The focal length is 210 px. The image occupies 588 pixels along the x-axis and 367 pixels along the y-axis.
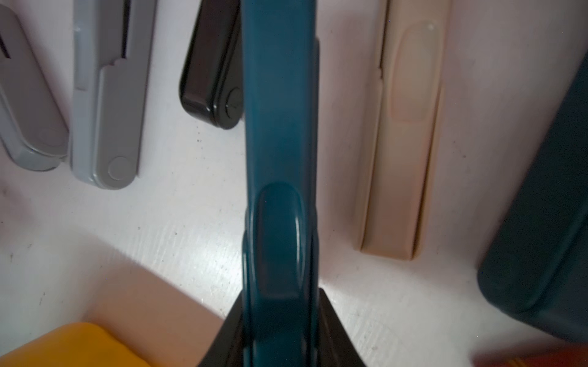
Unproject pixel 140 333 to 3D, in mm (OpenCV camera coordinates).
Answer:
(-123, 120, 175)

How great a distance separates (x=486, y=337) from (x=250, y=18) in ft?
0.580

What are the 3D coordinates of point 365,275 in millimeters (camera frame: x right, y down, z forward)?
(48, 52, 125)

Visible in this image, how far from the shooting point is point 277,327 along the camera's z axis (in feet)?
0.247

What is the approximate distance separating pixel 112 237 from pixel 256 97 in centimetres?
18.9

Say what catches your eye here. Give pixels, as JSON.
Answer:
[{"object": "teal plier", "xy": [280, 127]}]

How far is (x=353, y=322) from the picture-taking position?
0.422 feet

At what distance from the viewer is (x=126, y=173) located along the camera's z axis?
0.501 feet

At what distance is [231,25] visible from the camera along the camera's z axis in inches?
4.09

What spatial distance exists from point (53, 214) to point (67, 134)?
0.074 m

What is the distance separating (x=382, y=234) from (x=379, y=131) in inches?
1.60

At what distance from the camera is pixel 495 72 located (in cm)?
10.0

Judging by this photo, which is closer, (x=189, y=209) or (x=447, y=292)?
(x=447, y=292)

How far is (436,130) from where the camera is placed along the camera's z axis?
0.082 metres

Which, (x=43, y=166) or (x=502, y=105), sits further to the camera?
(x=43, y=166)

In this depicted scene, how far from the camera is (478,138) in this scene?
0.340 ft

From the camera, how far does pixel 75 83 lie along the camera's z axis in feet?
0.427

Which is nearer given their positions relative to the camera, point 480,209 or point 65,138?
point 480,209
